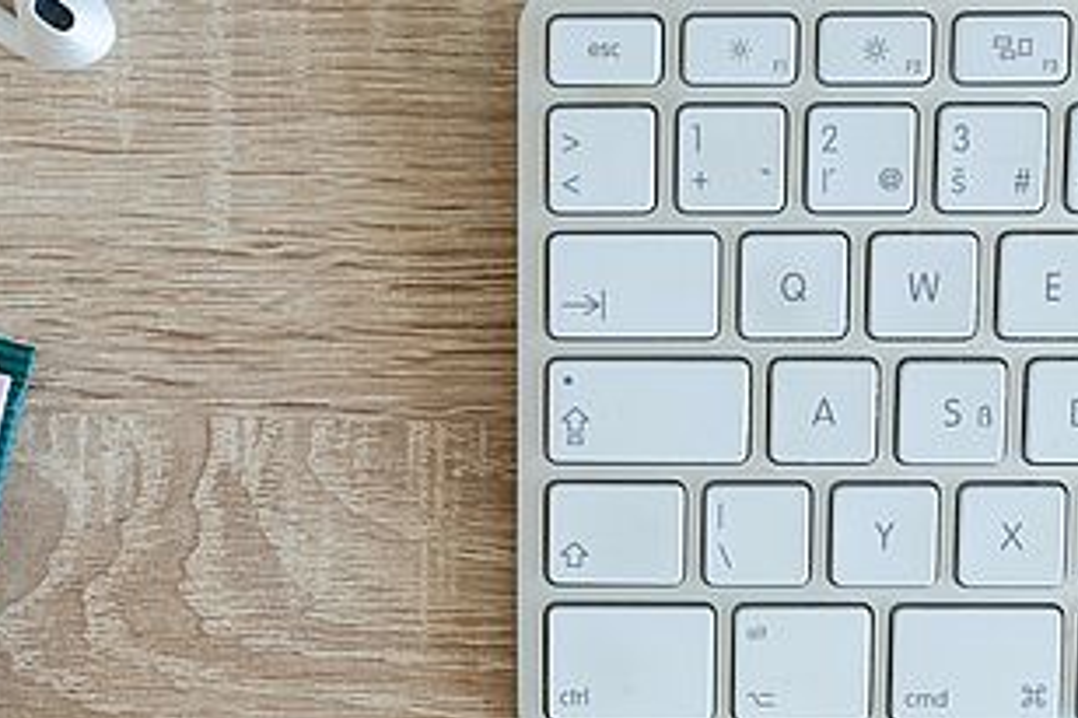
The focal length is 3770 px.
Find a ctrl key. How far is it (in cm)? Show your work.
Location: (628, 663)
Edges: (544, 667), (712, 663)
Apparent size = √((712 − 544)² + (667 − 663)²) = 168 px
Physical size ≈ 2.5 cm
Distance from the camera = focal length × physical size / apparent size = 3770 × 2.5 / 168 = 56.1 cm
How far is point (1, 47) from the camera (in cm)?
56.6
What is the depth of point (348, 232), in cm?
56.6
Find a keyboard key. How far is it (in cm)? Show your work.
Location: (649, 411)
Edges: (544, 415), (750, 411)
Apparent size = √((750 − 544)² + (415 − 411)²) = 206 px
Physical size ≈ 3.0 cm
Distance from the camera = focal length × physical size / apparent size = 3770 × 3.0 / 206 = 54.9 cm
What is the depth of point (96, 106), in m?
0.566
